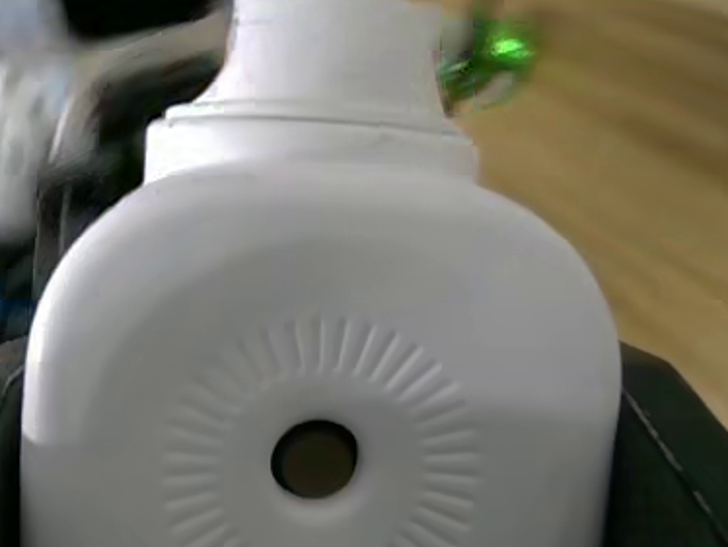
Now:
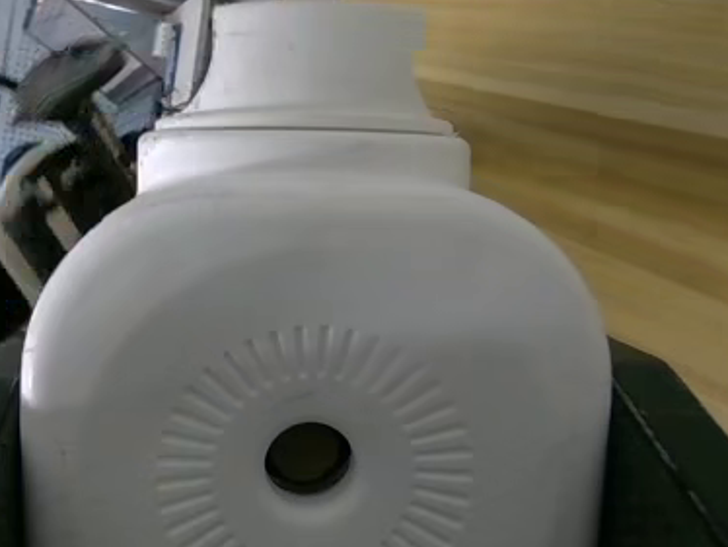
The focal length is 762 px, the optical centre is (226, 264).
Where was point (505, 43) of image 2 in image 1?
out of view
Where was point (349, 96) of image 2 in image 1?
moved
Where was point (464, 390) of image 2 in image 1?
moved
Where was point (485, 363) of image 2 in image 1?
moved
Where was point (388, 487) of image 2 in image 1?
moved
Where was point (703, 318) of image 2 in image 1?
out of view
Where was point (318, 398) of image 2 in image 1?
moved
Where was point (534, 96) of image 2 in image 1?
out of view
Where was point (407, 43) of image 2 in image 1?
moved
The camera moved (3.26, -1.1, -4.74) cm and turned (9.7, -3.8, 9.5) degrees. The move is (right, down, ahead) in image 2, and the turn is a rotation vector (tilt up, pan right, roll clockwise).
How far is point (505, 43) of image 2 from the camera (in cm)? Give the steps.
Same point in image 1: out of view, so can't triangulate
Depth by eye ~ 39.3 cm
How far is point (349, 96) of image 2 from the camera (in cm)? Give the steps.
Same point in image 1: it moved, so can't triangulate
Depth by eye ~ 7.7 cm
